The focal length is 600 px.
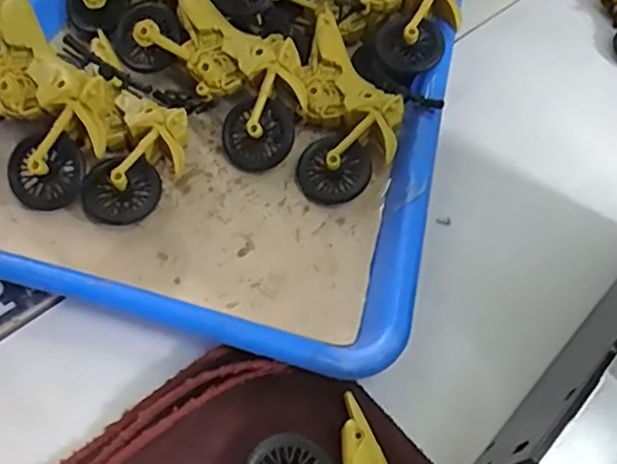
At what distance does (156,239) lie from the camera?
0.968 ft

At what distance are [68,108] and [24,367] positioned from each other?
120mm

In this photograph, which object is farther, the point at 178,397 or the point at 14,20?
the point at 14,20

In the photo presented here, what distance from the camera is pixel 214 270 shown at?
289mm

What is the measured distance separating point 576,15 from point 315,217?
10.13 inches

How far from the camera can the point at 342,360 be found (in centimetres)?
25.3

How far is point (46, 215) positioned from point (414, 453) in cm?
20.4

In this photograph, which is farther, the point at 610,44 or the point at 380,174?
the point at 610,44

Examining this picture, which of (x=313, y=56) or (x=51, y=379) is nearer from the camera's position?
(x=51, y=379)

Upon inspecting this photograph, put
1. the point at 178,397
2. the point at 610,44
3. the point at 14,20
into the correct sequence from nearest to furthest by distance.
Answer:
the point at 178,397
the point at 14,20
the point at 610,44

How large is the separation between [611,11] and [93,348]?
39.5 centimetres

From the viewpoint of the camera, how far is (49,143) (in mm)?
280

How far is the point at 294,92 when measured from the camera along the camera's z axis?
1.032 ft

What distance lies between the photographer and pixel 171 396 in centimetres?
24.9

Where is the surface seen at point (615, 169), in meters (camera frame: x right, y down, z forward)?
(0.178, -0.036, 0.351)

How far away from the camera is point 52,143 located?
0.282 metres

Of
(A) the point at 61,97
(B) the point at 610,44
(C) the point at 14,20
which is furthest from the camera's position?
(B) the point at 610,44

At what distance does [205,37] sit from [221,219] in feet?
0.325

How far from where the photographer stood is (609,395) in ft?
0.653

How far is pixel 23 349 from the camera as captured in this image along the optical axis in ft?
0.867

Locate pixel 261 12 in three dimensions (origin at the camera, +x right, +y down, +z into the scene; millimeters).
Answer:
(-28, -128, 346)

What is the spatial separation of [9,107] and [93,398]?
0.144 m

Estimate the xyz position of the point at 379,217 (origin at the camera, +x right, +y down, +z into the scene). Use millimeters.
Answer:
(37, -7, 315)
